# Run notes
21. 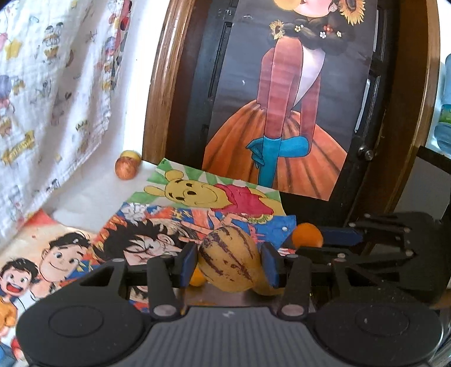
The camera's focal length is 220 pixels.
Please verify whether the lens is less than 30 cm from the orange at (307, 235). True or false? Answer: true
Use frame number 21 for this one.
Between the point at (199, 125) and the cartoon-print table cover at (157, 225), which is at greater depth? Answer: the point at (199, 125)
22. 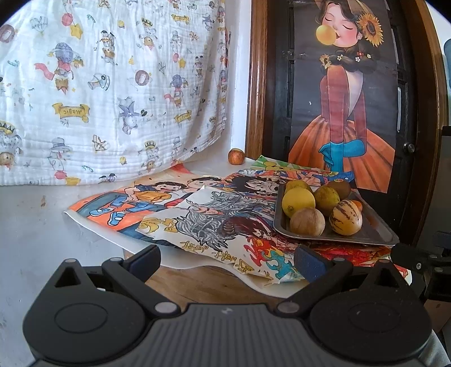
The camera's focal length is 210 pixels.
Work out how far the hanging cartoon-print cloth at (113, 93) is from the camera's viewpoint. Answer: about 30.0 cm
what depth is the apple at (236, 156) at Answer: about 78.5 cm
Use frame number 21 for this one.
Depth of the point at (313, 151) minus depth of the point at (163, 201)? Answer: about 35.6 cm
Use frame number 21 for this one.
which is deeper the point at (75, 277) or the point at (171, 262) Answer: the point at (75, 277)
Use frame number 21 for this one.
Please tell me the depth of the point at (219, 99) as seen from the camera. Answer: about 77.4 cm
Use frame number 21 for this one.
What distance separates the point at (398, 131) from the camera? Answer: about 64.1 cm
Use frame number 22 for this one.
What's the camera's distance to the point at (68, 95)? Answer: about 22.4 cm
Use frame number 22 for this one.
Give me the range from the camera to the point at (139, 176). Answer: about 42.3 cm
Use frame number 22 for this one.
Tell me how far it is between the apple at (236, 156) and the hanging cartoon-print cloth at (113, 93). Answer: about 54.1 cm
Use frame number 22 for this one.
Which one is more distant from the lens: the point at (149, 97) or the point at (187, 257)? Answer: the point at (149, 97)
